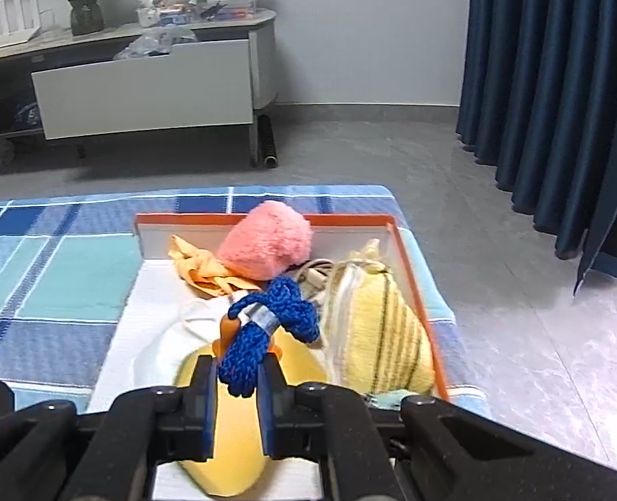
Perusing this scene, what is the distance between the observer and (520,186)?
1271 millimetres

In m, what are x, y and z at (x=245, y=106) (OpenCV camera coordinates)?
(-0.163, -0.386, 1.279)

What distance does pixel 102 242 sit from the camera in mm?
475

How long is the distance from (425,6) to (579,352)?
126.7 centimetres

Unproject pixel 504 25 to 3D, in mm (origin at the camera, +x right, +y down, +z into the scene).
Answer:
(602, -652, 1274)

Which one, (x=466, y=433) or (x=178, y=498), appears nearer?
(x=466, y=433)

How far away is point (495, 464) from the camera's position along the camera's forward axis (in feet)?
0.217

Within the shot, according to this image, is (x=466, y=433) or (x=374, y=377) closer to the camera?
(x=466, y=433)

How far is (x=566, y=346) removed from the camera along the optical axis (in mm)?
891

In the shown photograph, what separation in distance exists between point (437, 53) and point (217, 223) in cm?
153.8

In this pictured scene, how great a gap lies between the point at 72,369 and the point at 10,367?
5.5 centimetres

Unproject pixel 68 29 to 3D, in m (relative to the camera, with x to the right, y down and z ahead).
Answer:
(-0.789, -0.758, 1.409)

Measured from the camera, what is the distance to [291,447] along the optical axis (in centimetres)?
9.3

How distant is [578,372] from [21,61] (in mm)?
1645

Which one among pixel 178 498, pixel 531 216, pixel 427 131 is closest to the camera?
pixel 178 498

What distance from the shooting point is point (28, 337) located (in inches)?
14.01

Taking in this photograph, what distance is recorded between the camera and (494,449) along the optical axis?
77 mm

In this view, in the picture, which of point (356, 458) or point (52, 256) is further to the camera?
point (52, 256)

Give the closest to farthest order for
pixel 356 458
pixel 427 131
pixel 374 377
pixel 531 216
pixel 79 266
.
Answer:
pixel 356 458, pixel 374 377, pixel 79 266, pixel 531 216, pixel 427 131

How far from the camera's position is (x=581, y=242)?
1.128 metres

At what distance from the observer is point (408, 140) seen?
1691mm

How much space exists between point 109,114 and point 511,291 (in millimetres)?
1116

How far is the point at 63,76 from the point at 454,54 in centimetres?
134.0
